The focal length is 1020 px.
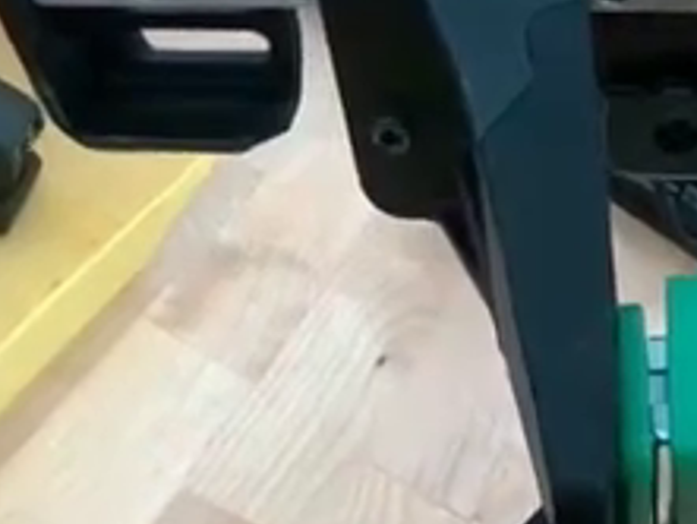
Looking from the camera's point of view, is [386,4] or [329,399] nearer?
[386,4]

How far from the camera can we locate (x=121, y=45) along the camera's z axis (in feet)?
0.533

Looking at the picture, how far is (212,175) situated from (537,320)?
1.240 feet

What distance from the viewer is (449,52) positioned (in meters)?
0.099

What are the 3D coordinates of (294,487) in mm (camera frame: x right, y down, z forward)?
(-17, 79, 368)

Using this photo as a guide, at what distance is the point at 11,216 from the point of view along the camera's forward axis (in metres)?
0.393

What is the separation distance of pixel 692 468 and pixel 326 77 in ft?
1.504

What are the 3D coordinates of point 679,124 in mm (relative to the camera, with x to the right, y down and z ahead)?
(50, -21, 149)

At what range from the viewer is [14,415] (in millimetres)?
351

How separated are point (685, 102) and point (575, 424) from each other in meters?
0.079

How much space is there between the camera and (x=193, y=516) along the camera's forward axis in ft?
1.142

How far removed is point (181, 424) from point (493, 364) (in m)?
0.138

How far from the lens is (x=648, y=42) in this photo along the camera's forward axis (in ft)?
0.464

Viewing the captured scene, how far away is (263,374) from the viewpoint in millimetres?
395

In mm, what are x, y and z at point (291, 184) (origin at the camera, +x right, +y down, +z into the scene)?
(-22, -33, 469)

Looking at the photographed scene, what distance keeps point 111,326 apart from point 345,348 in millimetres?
86

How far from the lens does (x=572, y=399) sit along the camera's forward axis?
0.082 m

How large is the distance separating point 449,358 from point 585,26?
0.344 metres

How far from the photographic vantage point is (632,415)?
0.286ft
